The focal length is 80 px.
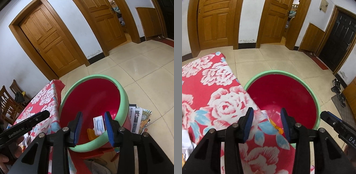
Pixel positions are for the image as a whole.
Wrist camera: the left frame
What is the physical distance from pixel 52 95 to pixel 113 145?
1.017ft

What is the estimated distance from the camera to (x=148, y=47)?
3.773 feet

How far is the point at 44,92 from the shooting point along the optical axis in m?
0.407

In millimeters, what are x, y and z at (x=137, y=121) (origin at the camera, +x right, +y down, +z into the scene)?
(238, 161, 313)

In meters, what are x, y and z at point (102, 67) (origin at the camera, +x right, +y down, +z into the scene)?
(0.264, -0.337, 1.369)

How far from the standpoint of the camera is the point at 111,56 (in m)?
1.515

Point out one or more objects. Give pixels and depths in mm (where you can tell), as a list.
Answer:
- red basin [92,96]: 343 mm
- orange wrapper [90,134]: 322 mm
- white packet [99,125]

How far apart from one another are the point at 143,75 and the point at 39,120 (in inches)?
41.04

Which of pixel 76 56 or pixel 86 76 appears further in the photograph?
pixel 76 56

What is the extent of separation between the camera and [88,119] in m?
0.388

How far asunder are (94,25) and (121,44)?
94.4cm

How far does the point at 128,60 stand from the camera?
3.804 feet

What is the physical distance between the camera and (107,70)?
48.90 inches

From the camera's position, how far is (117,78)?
100.6 cm

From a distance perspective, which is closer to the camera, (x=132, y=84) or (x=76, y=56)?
(x=132, y=84)

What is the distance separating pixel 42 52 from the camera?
5.294 feet

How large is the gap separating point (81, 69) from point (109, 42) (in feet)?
3.083

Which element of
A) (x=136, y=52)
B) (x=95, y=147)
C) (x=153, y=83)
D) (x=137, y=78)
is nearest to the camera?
(x=95, y=147)
